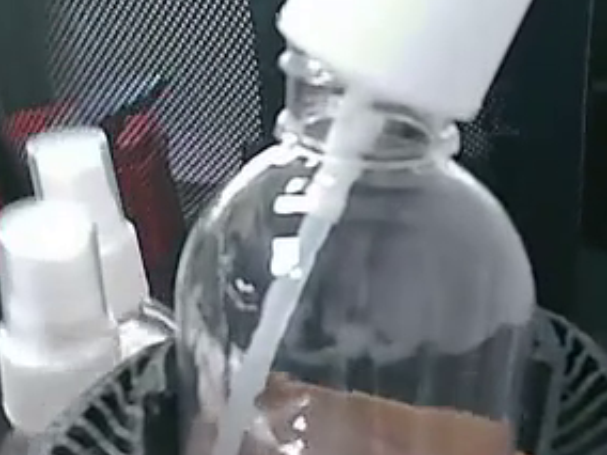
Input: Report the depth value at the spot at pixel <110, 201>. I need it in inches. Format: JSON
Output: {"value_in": 8.2}
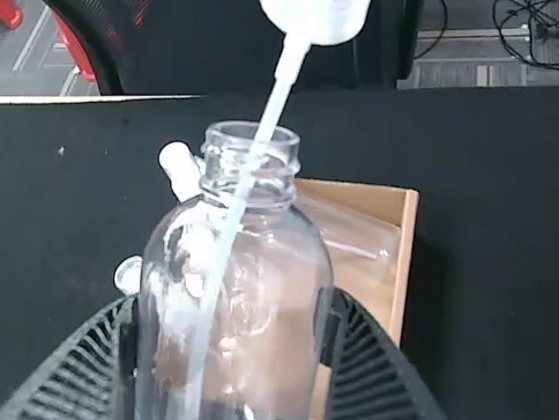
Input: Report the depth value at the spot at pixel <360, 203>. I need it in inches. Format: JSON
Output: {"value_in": 14.5}
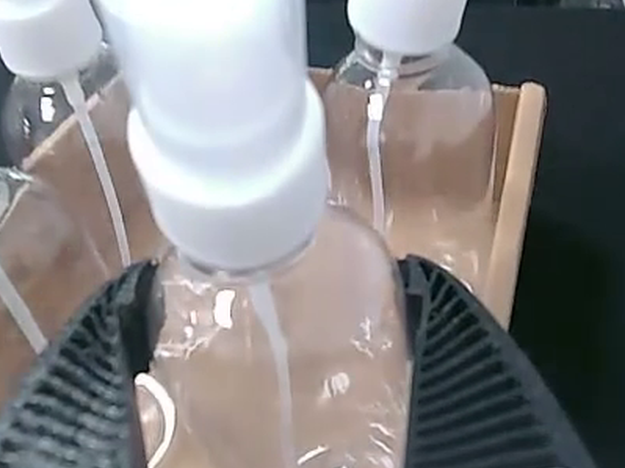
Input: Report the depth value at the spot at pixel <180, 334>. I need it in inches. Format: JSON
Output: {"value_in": 4.3}
